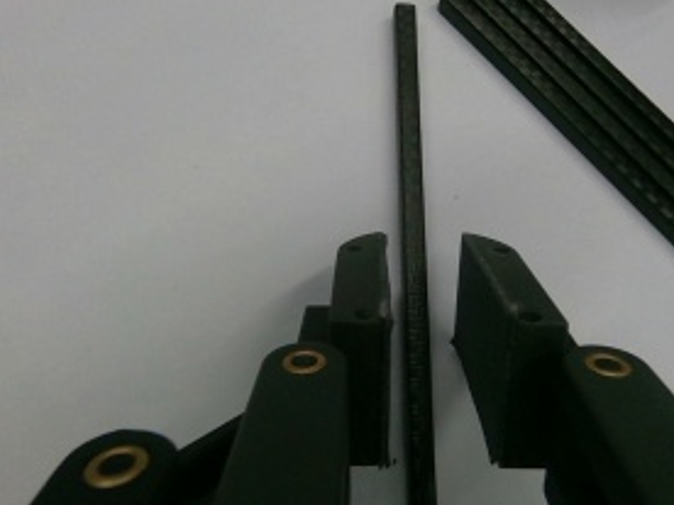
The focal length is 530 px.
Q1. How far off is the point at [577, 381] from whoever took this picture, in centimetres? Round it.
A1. 6 cm

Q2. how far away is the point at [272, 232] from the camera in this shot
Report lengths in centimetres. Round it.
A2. 12 cm

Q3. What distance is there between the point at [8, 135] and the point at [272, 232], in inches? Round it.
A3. 3 in

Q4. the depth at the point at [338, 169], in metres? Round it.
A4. 0.13 m

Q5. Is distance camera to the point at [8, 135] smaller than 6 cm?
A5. no

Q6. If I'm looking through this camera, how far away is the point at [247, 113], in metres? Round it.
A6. 0.14 m

